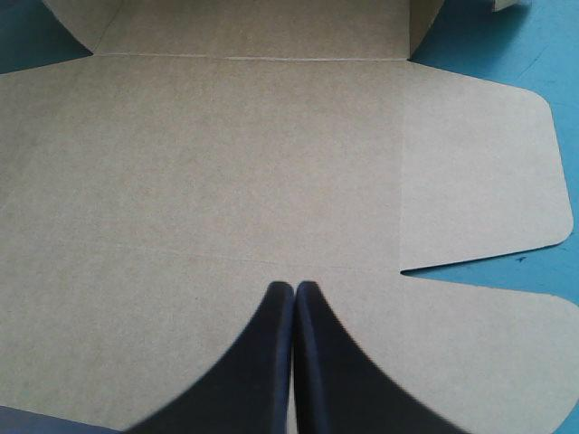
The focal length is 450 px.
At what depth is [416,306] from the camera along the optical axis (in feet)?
0.80

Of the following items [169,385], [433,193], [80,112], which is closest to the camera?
[169,385]

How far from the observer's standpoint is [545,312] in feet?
0.78

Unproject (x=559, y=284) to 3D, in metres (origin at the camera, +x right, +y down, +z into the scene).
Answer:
(0.147, 0.048, 0.244)

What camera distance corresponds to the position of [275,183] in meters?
0.30

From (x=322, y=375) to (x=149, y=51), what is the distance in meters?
0.36

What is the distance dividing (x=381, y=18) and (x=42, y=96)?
0.937ft

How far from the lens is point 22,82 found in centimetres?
37.5

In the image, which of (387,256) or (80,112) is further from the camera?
(80,112)

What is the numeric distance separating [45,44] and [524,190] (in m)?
0.40

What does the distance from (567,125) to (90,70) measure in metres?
0.36

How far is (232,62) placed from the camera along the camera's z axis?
366 mm

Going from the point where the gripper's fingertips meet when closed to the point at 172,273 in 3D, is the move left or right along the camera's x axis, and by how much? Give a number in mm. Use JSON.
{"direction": "left", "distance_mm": 71}

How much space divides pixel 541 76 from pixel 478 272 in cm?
16.9

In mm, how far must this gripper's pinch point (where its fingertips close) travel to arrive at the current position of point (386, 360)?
130

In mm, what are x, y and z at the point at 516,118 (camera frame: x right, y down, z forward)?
(155, -53, 307)

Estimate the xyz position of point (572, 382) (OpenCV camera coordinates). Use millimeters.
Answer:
(137, 90, 217)

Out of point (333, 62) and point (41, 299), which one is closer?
point (41, 299)

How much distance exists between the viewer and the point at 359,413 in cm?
6.4

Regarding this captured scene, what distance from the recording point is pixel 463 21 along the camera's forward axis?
36.8 cm

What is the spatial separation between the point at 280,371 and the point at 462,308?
19.2cm

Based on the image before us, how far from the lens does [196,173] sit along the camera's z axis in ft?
1.01

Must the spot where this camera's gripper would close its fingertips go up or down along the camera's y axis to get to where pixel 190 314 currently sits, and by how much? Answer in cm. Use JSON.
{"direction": "down", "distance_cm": 3.5}

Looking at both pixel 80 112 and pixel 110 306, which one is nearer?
pixel 110 306

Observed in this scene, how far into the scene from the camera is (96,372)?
0.24m

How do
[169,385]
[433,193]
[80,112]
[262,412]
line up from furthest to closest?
1. [80,112]
2. [433,193]
3. [169,385]
4. [262,412]

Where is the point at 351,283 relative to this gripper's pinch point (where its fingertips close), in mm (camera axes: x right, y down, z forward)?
(35, 18, 132)
